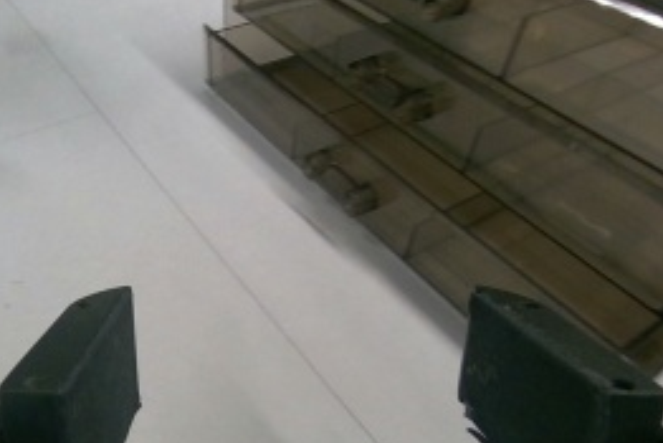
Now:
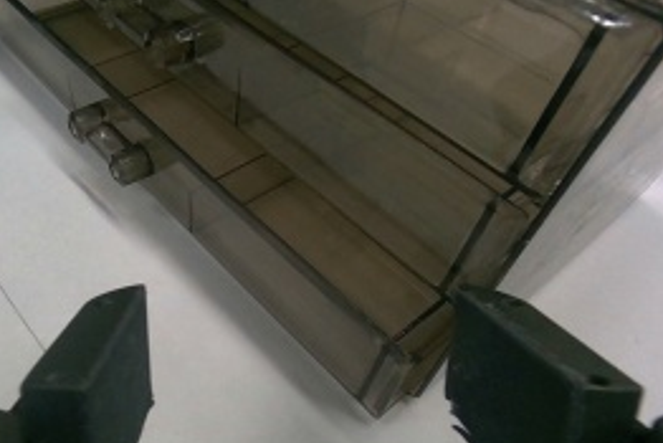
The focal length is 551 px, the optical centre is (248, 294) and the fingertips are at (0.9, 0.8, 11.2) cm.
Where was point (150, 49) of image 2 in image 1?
[396, 108]
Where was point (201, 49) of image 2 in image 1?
[439, 108]
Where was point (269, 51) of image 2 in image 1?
[513, 113]
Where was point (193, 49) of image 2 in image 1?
[431, 108]
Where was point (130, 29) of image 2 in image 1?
[379, 94]
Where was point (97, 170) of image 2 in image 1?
[314, 204]
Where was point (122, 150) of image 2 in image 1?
[354, 187]
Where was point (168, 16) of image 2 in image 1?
[407, 83]
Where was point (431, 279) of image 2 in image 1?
[649, 302]
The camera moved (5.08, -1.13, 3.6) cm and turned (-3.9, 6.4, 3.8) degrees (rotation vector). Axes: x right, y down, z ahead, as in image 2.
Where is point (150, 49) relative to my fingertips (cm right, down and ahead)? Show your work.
Same point in image 1: (396, 108)
Lens distortion: small
Without the rotation = (396, 108) rotated by (3.9, -6.4, -3.8) degrees = (321, 62)
Parallax in x = 321 - 150 = 171 px
Pixels from centre = 321 - 248 = 73 px
Depth = (focal length * move right - pixels from centre * move ahead) / parallax = (551 * 5.08 - 73 * 3.6) / 171 = (2799.08 - 262.8) / 171 = 2536.28 / 171 = 14.8 cm
Right of the camera = (x - centre x) * depth / focal length = (150 - 248) * 14.8 / 551 = -2.6 cm
Down from the camera = (y - centre y) * depth / focal length = (49 - 294) * 14.8 / 551 = -6.6 cm
Offset = (right, down, depth) - fingertips = (-2.6, -6.6, 14.8) - (0.9, 0.8, 11.2) = (-3.5, -7.4, 3.6) cm
If I closed now, would that point be between the fingertips? no
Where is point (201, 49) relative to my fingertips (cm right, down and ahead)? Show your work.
Same point in image 1: (439, 108)
Lens distortion: small
Without the rotation = (439, 108) rotated by (3.9, -6.4, -3.8) degrees = (363, 61)
Parallax in x = 363 - 201 = 162 px
Pixels from centre = 363 - 248 = 115 px
Depth = (focal length * move right - pixels from centre * move ahead) / parallax = (551 * 5.08 - 115 * 3.6) / 162 = (2799.08 - 414) / 162 = 2385.08 / 162 = 14.7 cm
Right of the camera = (x - centre x) * depth / focal length = (201 - 248) * 14.7 / 551 = -1.3 cm
Down from the camera = (y - centre y) * depth / focal length = (49 - 294) * 14.7 / 551 = -6.5 cm
Offset = (right, down, depth) - fingertips = (-1.3, -6.5, 14.7) - (0.9, 0.8, 11.2) = (-2.2, -7.3, 3.5) cm
If I closed now, would that point be between the fingertips? no
